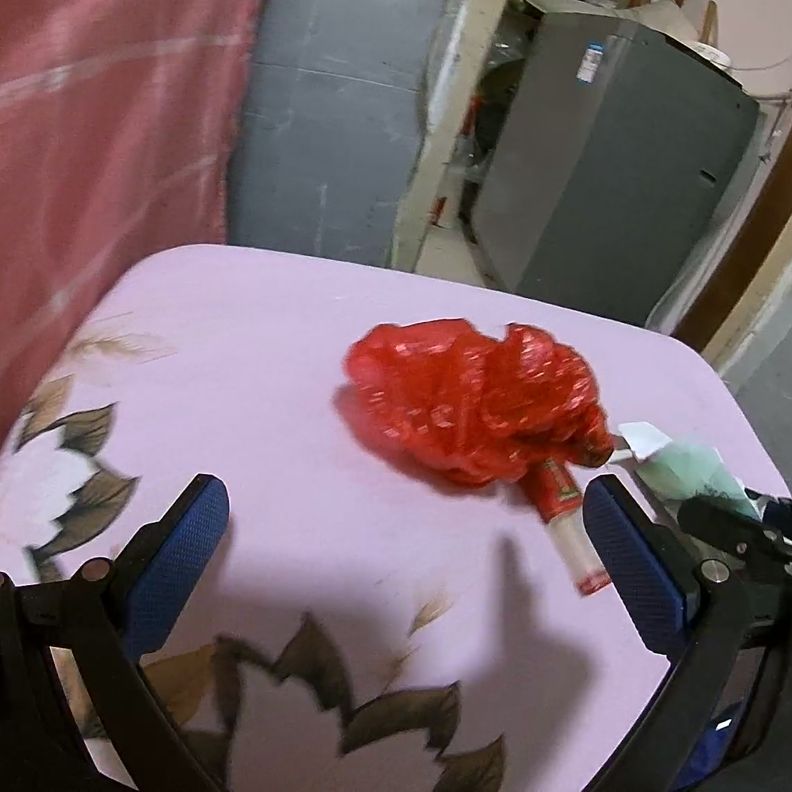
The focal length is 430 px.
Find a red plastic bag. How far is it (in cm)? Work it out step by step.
Position in the image: (478, 408)
Edges: (365, 410), (597, 392)
Size in the image = √((597 − 365)² + (410 − 392)²) = 233 px
Actual size ≈ 8.7 cm
Depth = focal length × actual size / size in the image = 430 × 8.7 / 233 = 16.1 cm
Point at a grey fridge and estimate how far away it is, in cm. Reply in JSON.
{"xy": [625, 135], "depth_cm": 76.4}
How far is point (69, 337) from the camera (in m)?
0.164
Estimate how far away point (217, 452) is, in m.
0.149
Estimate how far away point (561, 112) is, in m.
0.860
